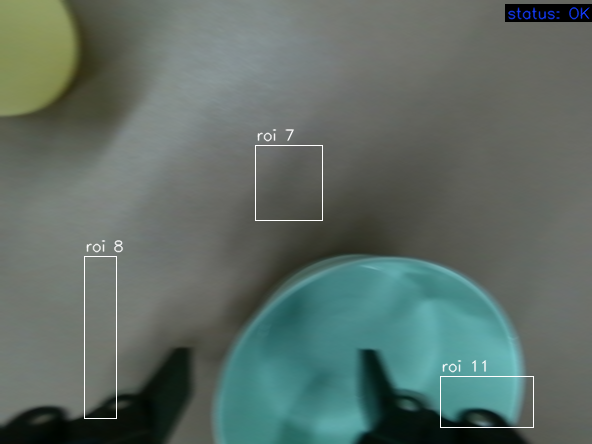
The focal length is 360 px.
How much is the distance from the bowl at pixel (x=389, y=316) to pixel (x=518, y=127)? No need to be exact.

around 11 centimetres

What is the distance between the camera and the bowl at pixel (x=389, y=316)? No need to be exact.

around 18 centimetres

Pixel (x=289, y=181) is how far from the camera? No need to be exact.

around 16 centimetres

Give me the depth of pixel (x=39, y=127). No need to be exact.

around 14 centimetres

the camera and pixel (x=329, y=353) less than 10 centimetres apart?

no

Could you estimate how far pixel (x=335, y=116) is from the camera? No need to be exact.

around 16 centimetres

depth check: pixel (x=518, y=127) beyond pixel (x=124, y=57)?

yes

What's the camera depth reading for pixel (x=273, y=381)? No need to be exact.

around 17 centimetres

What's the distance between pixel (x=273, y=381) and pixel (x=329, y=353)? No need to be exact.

around 3 centimetres

